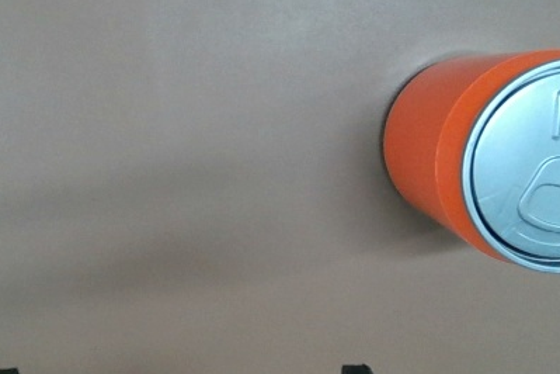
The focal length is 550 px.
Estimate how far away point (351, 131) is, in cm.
61.1
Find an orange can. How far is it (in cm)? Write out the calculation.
Location: (531, 152)
Endpoints: (523, 52), (523, 265)
Span in the image = 265 - 52 = 213 px
Physical span ~ 16.7 cm
Depth = focal length * physical span / span in the image = 550 * 16.7 / 213 = 43.1 cm
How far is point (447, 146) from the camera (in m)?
0.444
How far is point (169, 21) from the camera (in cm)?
59.5
